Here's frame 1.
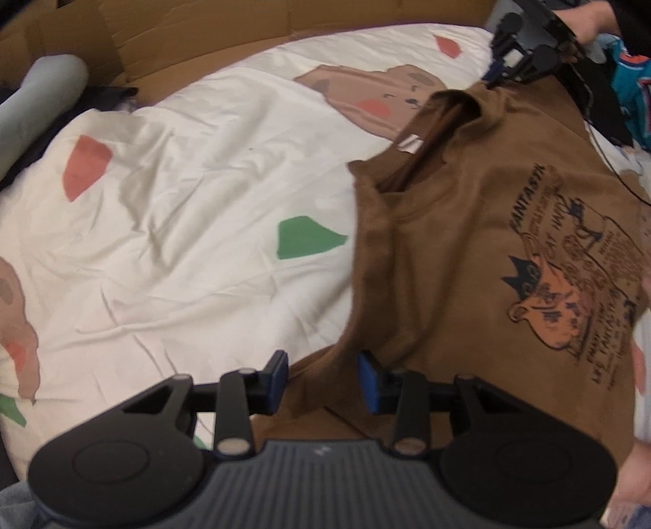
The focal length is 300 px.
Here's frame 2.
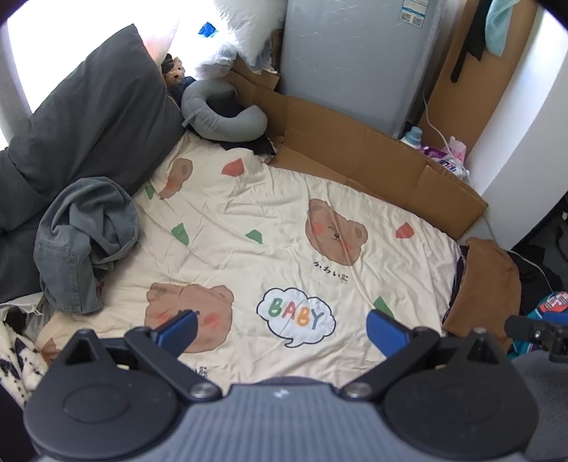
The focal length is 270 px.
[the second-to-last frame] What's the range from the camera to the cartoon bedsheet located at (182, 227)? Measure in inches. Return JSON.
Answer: {"estimate_in": 9.0}
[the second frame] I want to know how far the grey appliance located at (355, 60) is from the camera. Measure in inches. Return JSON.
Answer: {"estimate_in": 23.5}
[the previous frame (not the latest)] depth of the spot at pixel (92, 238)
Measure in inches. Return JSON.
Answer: {"estimate_in": 7.9}
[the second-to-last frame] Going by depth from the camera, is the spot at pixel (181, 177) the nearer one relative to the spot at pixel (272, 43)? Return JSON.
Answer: {"estimate": true}
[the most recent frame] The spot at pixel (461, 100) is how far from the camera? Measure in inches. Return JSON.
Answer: {"estimate_in": 26.1}
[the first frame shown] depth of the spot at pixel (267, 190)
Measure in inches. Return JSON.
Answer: {"estimate_in": 9.7}
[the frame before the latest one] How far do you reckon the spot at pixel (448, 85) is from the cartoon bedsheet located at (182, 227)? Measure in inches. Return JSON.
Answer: {"estimate_in": 14.3}
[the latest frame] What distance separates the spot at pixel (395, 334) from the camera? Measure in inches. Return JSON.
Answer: {"estimate_in": 4.1}
